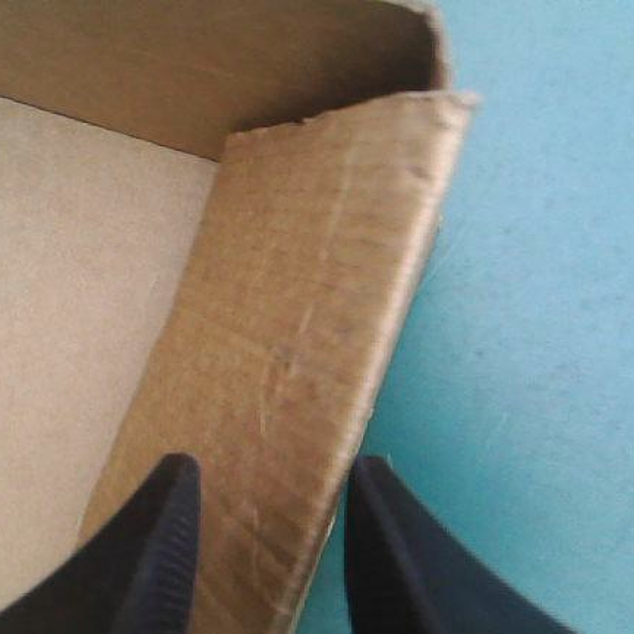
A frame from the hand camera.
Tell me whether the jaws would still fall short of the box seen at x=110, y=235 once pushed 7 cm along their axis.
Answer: yes
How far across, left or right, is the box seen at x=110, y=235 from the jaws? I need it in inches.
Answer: 2.0 in left
